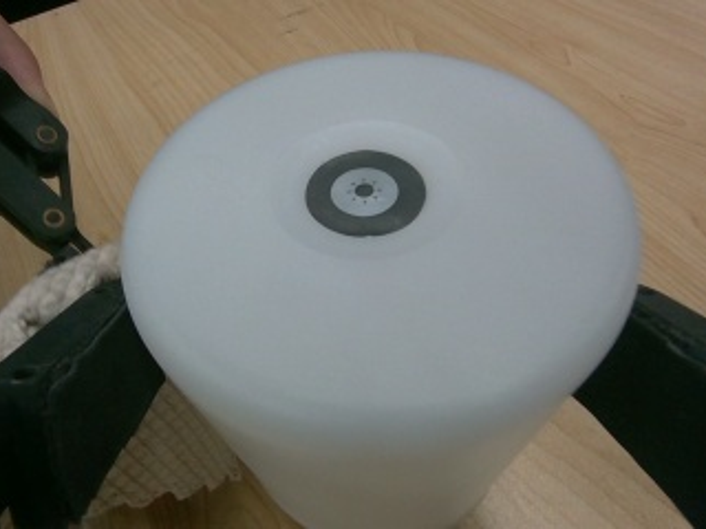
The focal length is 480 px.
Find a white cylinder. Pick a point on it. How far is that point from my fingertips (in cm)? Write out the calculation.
Where the fingertips would meet: at (361, 292), depth ≈ 11.2 cm
White cylinder: at (376, 276), depth ≈ 6.3 cm
Forward = object depth - fingertip depth = 6.3 - 11.2 = -4.9 cm
Right of the fingertips ≈ -0.2 cm
Down from the fingertips ≈ -0.5 cm
Total distance = sqrt(forward^2 + right^2 + down^2) = sqrt((-4.9)^2 + (-0.2)^2 + (-0.5)^2) = 4.9 cm
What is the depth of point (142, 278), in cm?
6.7
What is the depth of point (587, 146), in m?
0.07
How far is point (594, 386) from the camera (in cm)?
8.4
